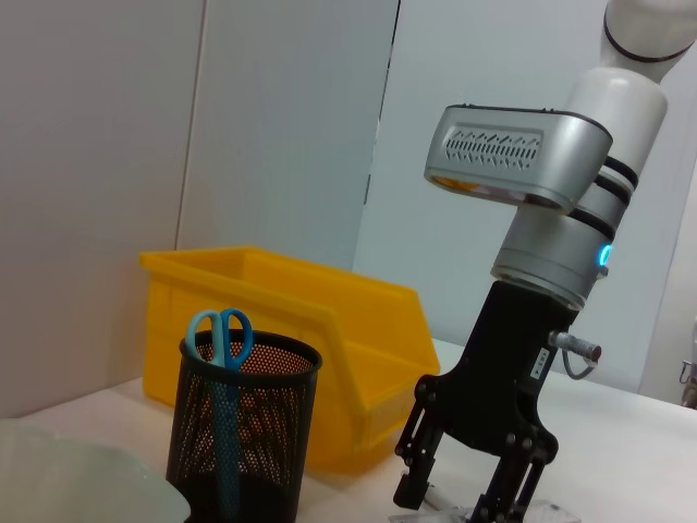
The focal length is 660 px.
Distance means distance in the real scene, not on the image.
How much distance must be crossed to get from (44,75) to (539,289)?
0.345 m

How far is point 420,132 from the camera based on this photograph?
0.905 m

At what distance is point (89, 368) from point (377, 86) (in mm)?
547

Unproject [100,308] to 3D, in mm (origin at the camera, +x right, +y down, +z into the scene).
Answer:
(-192, 36, 534)

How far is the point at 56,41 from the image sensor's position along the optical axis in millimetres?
447

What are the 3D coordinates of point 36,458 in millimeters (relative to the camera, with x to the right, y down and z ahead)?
(-157, 100, 345)

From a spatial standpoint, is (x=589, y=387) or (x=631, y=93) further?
(x=589, y=387)

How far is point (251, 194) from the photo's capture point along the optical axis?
687 millimetres

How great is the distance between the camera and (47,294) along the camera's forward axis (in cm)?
48.6

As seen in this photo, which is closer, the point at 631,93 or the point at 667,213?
the point at 631,93

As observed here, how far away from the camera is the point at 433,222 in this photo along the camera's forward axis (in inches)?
35.65

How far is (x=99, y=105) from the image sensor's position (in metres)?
0.490

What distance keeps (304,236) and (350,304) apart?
24.1 cm

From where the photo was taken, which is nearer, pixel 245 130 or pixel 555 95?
pixel 245 130

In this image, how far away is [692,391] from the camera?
2250 millimetres

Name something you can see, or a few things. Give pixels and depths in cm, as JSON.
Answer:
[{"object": "pen holder", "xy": [242, 430], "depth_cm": 35.7}, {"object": "scissors", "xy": [220, 341], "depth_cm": 39.0}]

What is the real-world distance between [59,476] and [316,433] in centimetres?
17.9

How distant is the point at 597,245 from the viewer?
1.176 feet
